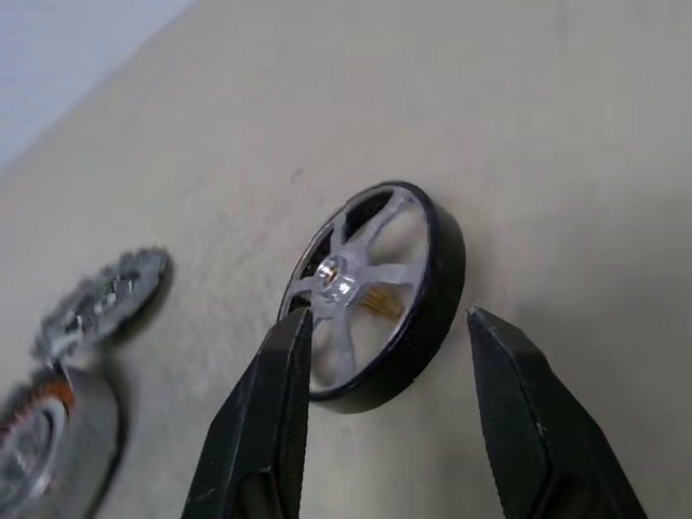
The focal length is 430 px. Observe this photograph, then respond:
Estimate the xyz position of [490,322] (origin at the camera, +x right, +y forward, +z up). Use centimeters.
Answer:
(3.2, 9.1, -1.3)

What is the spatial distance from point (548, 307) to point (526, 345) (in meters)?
0.042

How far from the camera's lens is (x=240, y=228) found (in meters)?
0.226

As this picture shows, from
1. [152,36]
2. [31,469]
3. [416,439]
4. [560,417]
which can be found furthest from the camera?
[152,36]

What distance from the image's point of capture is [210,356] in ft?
0.623

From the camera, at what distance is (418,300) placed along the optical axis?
0.395 ft

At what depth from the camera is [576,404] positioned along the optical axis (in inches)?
2.72

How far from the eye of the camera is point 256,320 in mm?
184

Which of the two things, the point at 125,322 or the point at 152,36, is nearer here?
the point at 125,322

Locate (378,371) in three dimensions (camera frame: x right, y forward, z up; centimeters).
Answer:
(1.1, 11.9, -3.1)

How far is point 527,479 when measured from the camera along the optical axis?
0.068 metres

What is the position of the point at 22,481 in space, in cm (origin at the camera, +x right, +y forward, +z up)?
(-13.4, 17.9, -9.3)

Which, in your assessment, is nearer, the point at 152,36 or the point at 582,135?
the point at 582,135

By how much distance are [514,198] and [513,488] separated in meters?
0.094

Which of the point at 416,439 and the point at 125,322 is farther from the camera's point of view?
the point at 125,322

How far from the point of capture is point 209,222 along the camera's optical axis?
0.246 meters

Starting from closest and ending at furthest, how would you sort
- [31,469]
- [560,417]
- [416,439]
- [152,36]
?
1. [560,417]
2. [416,439]
3. [31,469]
4. [152,36]

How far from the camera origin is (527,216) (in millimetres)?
135

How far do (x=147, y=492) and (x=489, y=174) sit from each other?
182 mm

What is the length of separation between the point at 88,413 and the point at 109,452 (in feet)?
0.066

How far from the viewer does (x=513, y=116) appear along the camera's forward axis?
0.160 metres

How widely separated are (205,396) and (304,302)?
0.065 metres

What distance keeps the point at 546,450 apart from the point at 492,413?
0.021 m
